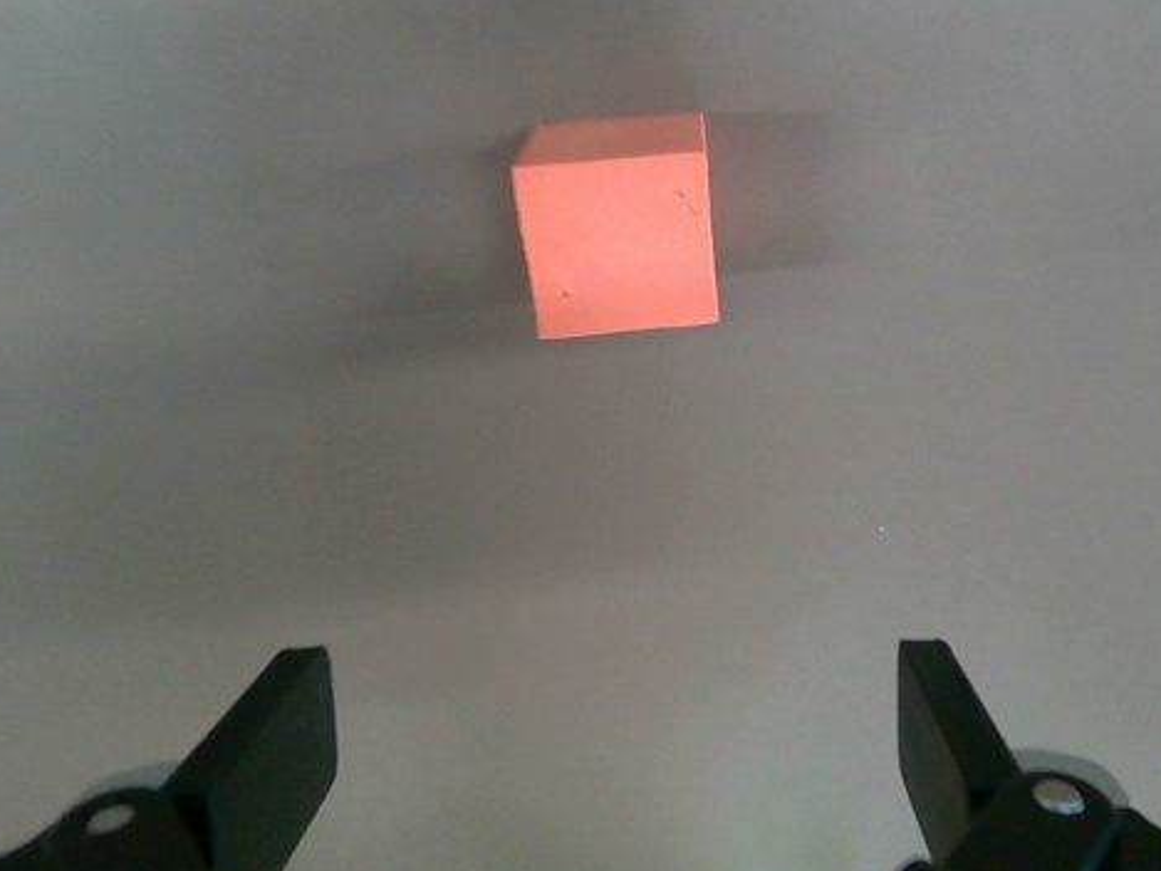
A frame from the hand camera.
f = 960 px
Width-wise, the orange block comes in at 6.2 centimetres.
